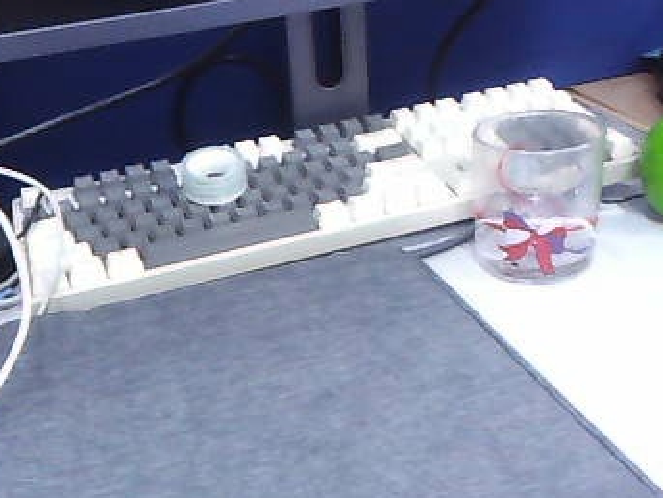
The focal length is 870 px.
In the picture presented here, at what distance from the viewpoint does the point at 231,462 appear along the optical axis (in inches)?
15.43

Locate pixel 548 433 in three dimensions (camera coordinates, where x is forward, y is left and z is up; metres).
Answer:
(0.399, -0.096, -0.082)

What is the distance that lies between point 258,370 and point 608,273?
0.242 m

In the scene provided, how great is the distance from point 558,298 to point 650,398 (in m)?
0.103

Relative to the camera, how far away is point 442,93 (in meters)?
0.749

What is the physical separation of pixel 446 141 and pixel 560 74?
193 millimetres

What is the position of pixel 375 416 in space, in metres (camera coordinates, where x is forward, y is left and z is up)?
(0.416, -0.021, -0.079)

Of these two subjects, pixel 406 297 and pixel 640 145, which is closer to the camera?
pixel 406 297

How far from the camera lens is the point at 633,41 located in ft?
2.621

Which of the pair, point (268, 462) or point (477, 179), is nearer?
point (268, 462)

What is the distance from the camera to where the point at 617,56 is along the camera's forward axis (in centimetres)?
79.9

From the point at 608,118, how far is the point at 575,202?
219 mm

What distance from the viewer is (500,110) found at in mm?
688

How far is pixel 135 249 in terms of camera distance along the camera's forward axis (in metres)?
0.558

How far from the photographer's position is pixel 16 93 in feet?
2.079

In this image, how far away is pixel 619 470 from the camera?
0.377 meters

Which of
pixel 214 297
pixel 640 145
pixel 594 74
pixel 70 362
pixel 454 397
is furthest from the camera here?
pixel 594 74

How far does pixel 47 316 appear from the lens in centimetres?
51.3

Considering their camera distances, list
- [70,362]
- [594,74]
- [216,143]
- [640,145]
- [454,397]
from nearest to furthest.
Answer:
1. [454,397]
2. [70,362]
3. [640,145]
4. [216,143]
5. [594,74]

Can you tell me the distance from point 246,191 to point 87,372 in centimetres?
19.5

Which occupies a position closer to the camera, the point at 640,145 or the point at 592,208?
the point at 592,208

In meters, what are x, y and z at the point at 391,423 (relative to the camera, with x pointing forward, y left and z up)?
(0.409, -0.028, -0.081)

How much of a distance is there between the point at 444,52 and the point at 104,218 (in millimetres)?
317
